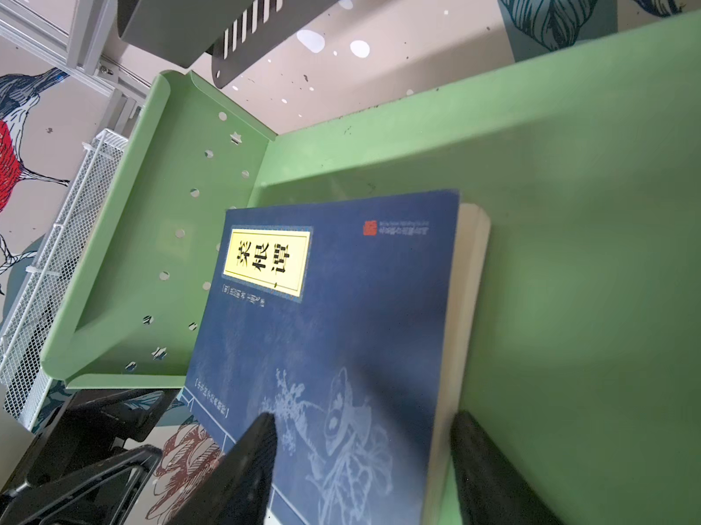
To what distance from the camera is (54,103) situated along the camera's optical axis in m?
0.47

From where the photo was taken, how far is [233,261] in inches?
7.33

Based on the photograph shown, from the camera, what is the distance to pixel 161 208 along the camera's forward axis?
0.21 metres

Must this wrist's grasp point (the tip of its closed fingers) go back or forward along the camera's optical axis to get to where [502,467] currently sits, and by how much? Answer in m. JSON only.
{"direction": "back", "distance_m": 0.026}

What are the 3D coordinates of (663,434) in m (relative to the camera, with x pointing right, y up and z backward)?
(0.076, -0.039, -0.069)

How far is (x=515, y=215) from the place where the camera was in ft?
0.34

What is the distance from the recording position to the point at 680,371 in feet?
0.23

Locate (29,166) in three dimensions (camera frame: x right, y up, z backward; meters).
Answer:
(-0.478, 0.135, -0.463)

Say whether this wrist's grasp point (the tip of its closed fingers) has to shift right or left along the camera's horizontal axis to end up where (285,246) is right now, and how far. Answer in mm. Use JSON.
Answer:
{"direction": "left", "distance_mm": 36}

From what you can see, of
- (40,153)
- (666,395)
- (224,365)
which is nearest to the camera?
(666,395)

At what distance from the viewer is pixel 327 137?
0.650 feet

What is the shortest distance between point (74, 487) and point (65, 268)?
0.41 metres

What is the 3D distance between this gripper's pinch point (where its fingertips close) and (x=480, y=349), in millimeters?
47

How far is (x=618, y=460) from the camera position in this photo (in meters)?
0.07

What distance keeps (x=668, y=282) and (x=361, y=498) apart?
0.352 feet

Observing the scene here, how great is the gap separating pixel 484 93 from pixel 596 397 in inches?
4.47

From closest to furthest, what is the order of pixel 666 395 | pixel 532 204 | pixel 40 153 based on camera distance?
pixel 666 395, pixel 532 204, pixel 40 153

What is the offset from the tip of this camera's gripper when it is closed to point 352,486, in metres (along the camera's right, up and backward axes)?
(-0.003, -0.022, -0.006)

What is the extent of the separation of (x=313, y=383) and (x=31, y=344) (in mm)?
573

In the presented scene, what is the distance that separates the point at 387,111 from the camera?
164 mm

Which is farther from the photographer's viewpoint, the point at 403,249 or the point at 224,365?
the point at 224,365

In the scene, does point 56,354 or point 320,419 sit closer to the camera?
point 320,419

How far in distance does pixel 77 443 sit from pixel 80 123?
48.0 cm

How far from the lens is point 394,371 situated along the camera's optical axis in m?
0.10

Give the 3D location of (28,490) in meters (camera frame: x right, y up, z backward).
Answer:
(-0.203, -0.135, -0.199)

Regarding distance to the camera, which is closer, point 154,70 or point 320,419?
point 320,419

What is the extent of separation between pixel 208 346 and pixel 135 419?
152 millimetres
